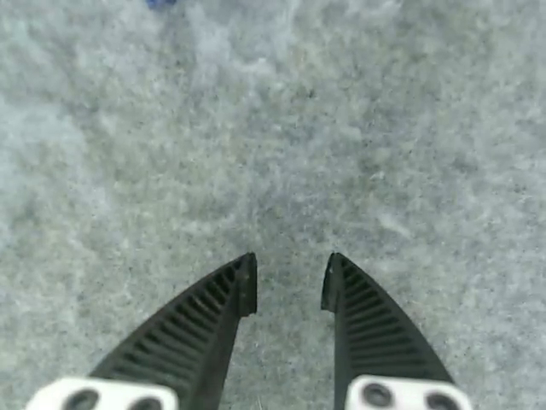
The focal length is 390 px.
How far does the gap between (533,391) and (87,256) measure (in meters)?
0.184

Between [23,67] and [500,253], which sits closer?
[23,67]

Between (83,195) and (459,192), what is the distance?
0.137 meters

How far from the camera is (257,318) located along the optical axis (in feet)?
0.460

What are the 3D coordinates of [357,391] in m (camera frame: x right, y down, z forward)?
(0.017, 0.036, 0.073)

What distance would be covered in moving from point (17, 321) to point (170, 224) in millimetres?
59

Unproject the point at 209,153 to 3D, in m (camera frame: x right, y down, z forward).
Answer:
(-0.021, -0.016, 0.135)

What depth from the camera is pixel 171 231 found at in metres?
0.134

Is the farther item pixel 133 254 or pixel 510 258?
pixel 510 258

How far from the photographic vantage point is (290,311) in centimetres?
14.2

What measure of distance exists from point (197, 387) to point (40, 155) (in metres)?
0.093

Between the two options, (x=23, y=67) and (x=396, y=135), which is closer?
(x=23, y=67)

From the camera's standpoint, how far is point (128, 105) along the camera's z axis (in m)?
0.130

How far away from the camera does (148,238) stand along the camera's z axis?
133mm

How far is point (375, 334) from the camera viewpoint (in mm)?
94

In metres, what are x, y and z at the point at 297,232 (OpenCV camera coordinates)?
(0.010, 0.012, 0.141)

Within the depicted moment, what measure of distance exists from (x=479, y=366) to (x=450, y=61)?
11.9 centimetres

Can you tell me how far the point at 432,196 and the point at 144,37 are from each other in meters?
0.118

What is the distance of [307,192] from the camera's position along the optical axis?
0.141 m

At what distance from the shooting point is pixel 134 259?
0.133m

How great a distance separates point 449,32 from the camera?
14.6 centimetres
